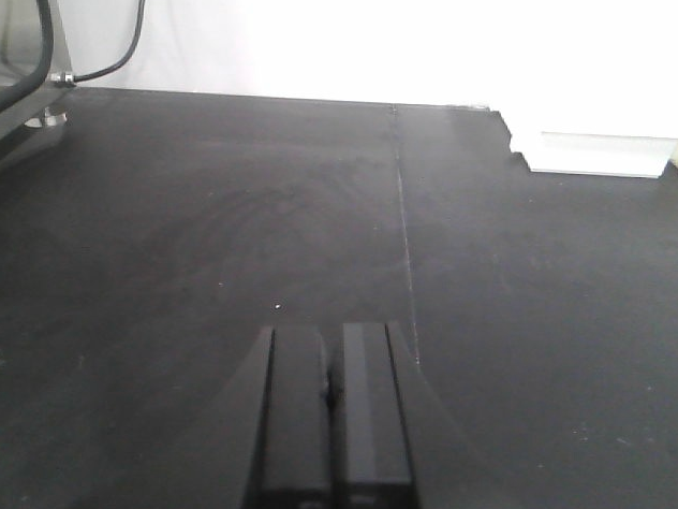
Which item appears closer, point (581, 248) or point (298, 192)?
point (581, 248)

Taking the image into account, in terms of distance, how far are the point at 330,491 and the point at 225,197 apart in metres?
0.441

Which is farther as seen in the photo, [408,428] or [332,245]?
[332,245]

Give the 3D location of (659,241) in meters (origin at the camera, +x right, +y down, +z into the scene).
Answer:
(0.274, -0.012, 0.465)

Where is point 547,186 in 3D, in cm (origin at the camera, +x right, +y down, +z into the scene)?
(21.0, -6.9, 54.0)

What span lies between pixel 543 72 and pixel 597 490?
22.65 inches

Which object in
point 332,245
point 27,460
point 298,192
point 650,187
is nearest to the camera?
point 27,460

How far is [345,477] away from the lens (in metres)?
0.075

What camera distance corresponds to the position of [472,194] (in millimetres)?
518

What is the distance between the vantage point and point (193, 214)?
466 millimetres

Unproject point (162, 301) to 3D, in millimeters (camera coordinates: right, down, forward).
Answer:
(-122, 32, 368)

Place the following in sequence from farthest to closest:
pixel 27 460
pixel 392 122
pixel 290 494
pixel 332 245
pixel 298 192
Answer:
pixel 392 122 → pixel 298 192 → pixel 332 245 → pixel 27 460 → pixel 290 494

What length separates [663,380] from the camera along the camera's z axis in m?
0.332

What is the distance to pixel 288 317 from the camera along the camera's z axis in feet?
1.183

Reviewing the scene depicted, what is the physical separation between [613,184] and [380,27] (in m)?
0.349

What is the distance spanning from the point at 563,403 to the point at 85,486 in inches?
10.07

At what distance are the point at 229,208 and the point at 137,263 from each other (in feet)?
0.337

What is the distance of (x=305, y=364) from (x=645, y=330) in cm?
34.6

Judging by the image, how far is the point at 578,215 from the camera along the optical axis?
494 millimetres

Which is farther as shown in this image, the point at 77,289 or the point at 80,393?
the point at 77,289

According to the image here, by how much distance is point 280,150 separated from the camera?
586 mm

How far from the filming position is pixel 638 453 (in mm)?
287

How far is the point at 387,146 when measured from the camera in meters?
0.607
